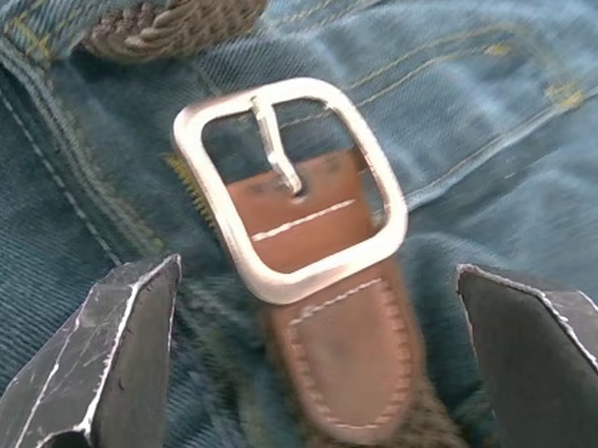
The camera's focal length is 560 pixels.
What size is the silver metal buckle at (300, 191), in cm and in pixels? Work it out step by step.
Physical span ~ 4.6 cm
Endpoints: (250, 90), (343, 277)
Apparent span = sqrt((343 - 250)**2 + (277 - 90)**2) = 209 px
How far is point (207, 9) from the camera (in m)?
0.129
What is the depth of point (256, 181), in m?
0.120
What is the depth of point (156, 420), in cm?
8.9
